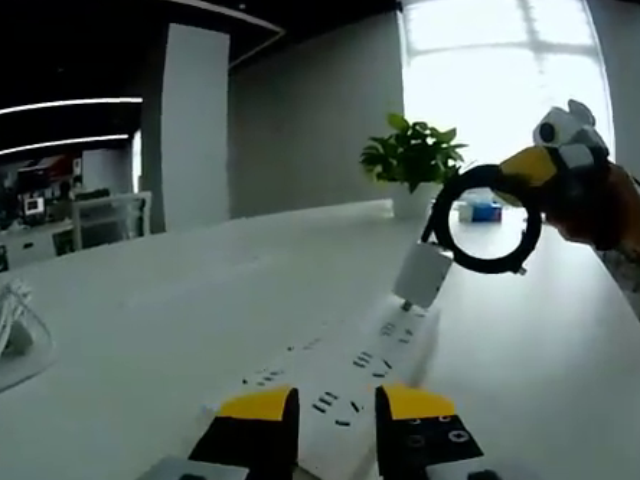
### Provide the 3D position vector of the white charger in the camera's frame, axes x right, y down, z forward, in cm.
(7.3, 2.0, 23.4)

### Compute the position of the power strip relative to the camera in cm. Axis convention: x right, y down, z forward.
(1.0, 8.2, 17.0)

